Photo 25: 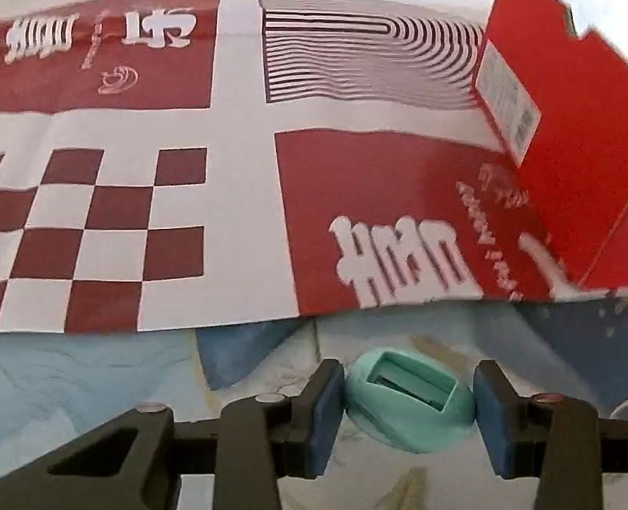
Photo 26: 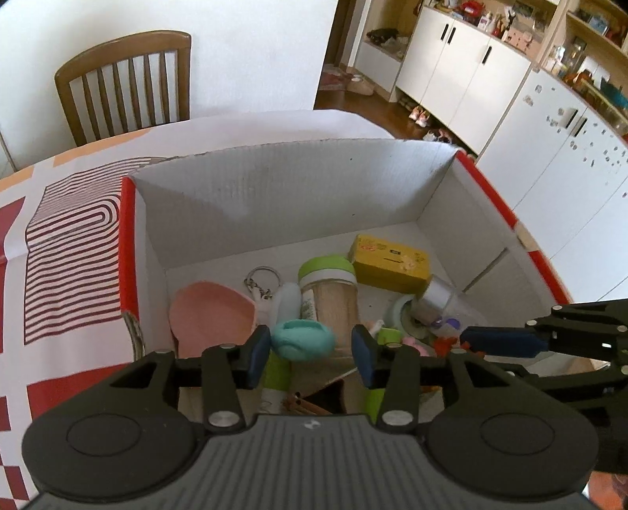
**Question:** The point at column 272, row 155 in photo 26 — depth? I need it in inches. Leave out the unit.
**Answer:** 7.6

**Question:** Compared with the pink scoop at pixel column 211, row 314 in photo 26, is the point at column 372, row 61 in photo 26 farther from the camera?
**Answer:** Yep

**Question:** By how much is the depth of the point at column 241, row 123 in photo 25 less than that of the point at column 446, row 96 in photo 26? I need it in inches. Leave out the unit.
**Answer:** 57.1

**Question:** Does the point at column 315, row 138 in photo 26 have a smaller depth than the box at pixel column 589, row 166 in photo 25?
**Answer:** Nope

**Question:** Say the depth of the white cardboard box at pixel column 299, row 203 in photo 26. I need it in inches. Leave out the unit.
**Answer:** 9.5

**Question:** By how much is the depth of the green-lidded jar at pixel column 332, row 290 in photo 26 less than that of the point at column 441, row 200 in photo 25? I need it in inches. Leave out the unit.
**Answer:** 2.8

